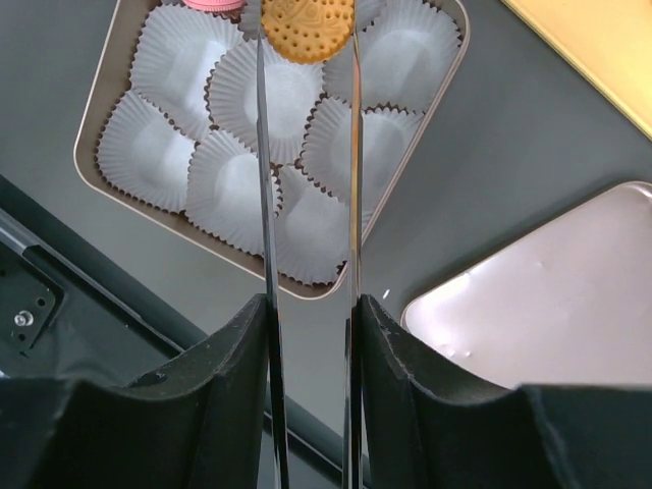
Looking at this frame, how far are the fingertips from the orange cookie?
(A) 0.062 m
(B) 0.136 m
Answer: B
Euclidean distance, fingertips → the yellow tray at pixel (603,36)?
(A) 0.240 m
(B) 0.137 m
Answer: A
